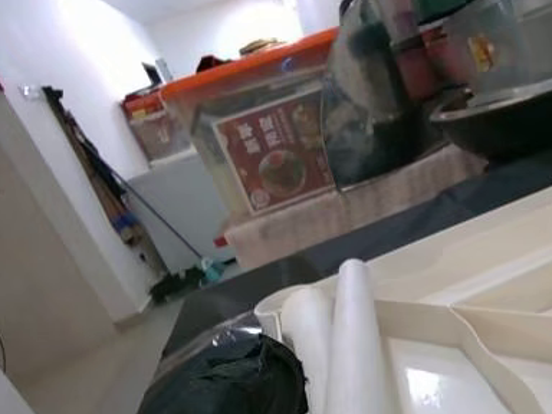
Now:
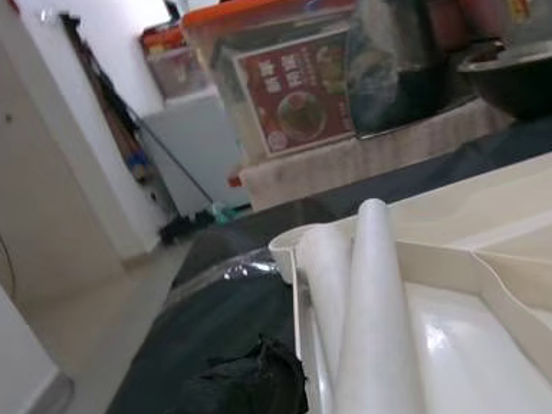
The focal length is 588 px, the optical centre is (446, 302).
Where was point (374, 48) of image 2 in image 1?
[348, 103]
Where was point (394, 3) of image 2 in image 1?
[364, 60]
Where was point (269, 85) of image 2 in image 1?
[248, 146]
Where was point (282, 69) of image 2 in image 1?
[260, 130]
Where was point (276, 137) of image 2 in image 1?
[259, 195]
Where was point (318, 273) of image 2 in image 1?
[302, 336]
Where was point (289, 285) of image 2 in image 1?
hidden
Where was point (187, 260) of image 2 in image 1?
[177, 328]
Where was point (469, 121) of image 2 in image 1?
[445, 166]
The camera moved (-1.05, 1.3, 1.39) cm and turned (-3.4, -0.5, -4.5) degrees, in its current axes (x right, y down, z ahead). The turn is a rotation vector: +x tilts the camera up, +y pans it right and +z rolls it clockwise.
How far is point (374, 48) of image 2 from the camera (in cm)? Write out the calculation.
Same point in image 1: (348, 103)
Lens distortion: small
Corrected for the turn = (348, 103) rotated by (3.4, 0.5, 4.5) degrees = (369, 56)
Parallax in y = 56 - 48 = 8 px, too small to triangulate
Estimated depth ≈ 108.9 cm
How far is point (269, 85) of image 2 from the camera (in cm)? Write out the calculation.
Same point in image 1: (248, 146)
Lens distortion: small
Corrected for the turn = (248, 146) rotated by (3.4, 0.5, 4.5) degrees = (264, 93)
Parallax in y = 93 - 85 = 8 px, too small to triangulate
Estimated depth ≈ 108.5 cm
